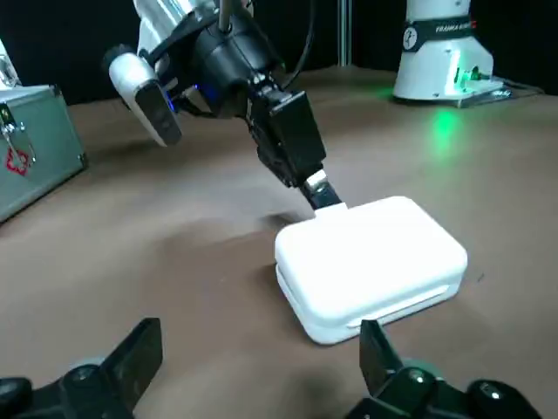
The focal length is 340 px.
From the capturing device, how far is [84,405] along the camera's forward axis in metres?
0.077

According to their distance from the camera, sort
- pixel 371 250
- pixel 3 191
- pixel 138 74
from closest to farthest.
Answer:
1. pixel 371 250
2. pixel 138 74
3. pixel 3 191

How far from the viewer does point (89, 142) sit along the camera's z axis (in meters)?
0.648

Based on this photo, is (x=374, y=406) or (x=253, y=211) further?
(x=253, y=211)

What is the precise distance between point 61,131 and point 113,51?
27.3 centimetres

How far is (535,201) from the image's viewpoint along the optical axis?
12.52 inches

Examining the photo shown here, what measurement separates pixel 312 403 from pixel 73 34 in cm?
120.8

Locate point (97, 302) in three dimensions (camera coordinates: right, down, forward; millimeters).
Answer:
(-136, 65, 249)

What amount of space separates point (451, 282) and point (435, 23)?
1.884 feet

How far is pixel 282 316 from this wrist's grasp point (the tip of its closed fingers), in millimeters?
68

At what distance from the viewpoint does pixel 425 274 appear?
0.196 meters

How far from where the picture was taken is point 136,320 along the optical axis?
22.9 cm

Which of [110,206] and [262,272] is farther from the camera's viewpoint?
[110,206]

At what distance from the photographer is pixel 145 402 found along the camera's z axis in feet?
0.581

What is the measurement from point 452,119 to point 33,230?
61.8cm

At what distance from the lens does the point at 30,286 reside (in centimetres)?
27.2

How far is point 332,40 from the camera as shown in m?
1.265

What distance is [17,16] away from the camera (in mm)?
934

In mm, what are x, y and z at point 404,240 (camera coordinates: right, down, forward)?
(77, 16, 211)

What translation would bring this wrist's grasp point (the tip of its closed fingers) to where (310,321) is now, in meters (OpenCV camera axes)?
(0.025, 0.010, 0.034)

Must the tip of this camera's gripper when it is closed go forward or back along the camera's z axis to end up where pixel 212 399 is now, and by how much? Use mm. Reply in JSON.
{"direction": "forward", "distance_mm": 20}

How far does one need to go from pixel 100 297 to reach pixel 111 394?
19.7cm

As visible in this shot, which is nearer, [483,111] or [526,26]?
[483,111]

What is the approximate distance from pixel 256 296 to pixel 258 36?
7.53 inches

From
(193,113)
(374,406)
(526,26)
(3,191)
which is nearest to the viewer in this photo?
(374,406)

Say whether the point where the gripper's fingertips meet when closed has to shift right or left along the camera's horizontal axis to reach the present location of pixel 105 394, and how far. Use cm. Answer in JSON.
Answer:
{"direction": "left", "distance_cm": 3.4}

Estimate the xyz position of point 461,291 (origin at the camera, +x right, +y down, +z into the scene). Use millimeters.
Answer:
(122, 52, 227)
